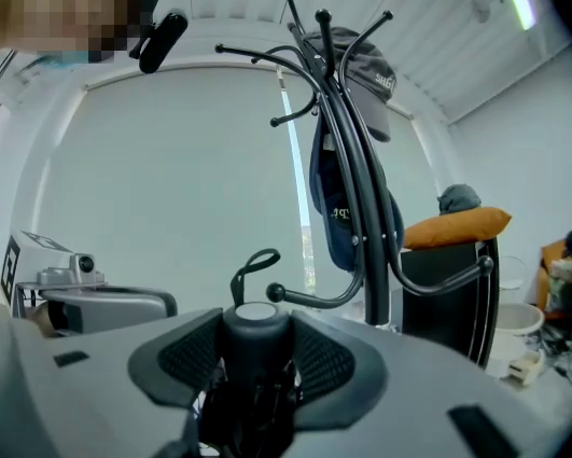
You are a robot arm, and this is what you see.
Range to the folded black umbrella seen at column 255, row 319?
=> Maybe 96mm.
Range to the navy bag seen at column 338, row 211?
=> Maybe 219mm.
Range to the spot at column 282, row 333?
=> Maybe 97mm.
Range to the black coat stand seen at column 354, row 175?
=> Maybe 203mm.
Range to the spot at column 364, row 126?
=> Maybe 212mm.
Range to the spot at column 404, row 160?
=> Maybe 1379mm.
